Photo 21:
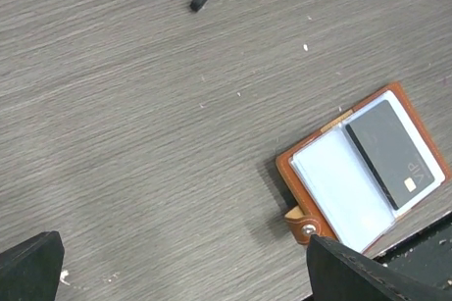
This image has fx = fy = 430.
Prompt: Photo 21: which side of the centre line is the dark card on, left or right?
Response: right

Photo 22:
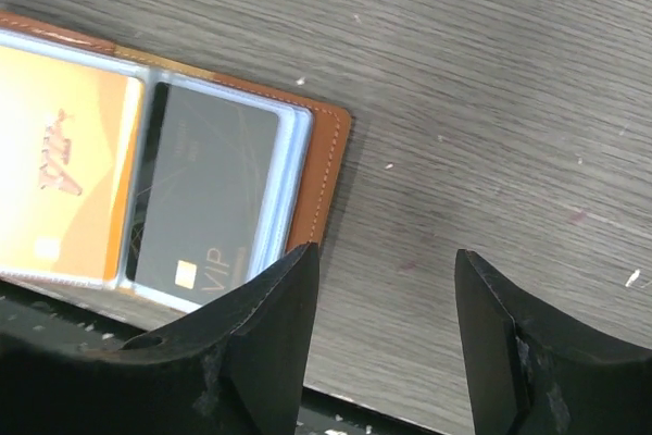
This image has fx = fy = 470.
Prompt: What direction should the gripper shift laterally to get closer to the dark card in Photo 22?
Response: left

